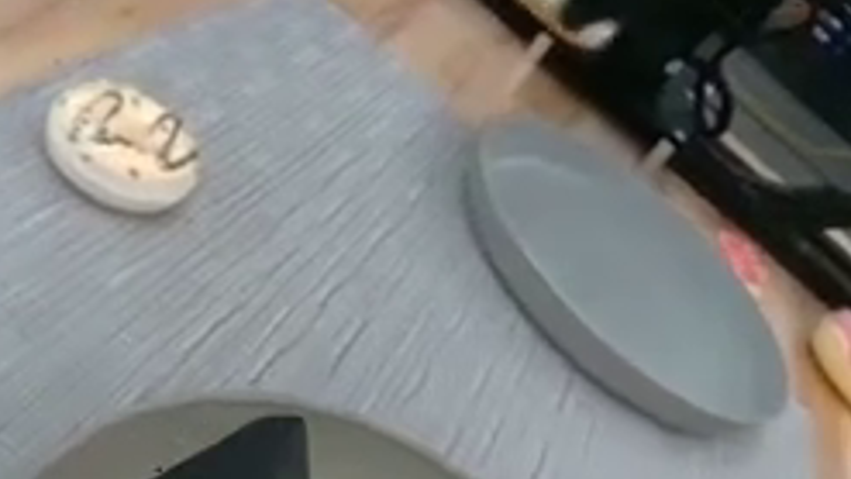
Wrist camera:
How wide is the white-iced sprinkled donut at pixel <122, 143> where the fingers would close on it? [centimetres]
4.9 centimetres.
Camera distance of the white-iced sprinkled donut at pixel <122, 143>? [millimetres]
353 millimetres.
